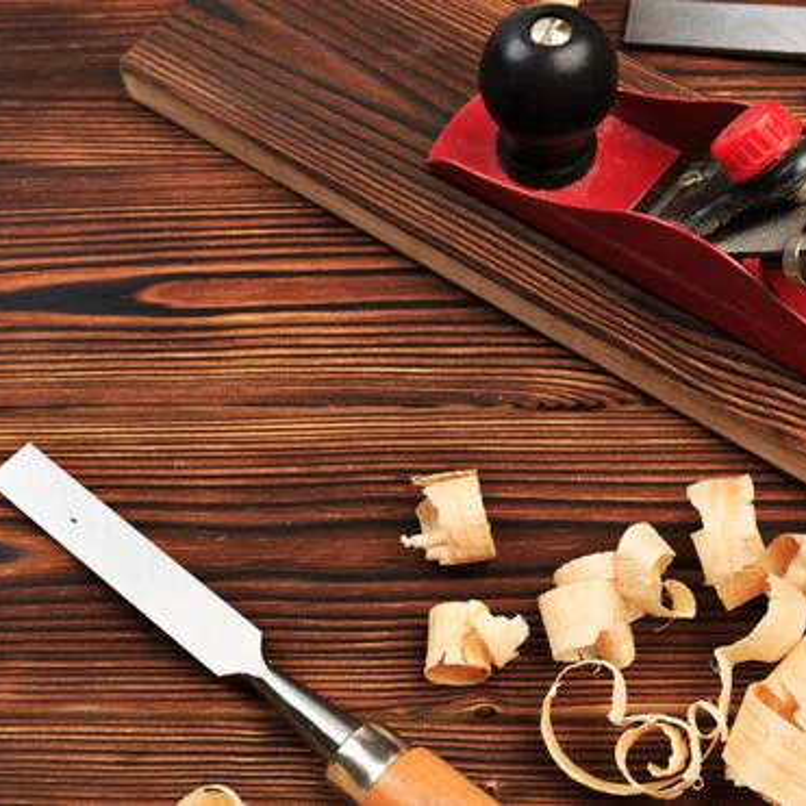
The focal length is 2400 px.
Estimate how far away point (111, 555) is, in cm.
67.4
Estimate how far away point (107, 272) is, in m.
0.743
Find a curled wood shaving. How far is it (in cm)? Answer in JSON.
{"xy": [763, 639], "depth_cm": 63.9}
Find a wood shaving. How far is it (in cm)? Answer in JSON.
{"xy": [611, 598], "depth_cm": 65.6}
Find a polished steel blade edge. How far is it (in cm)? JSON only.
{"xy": [131, 563], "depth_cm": 67.1}
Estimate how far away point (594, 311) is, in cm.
70.3
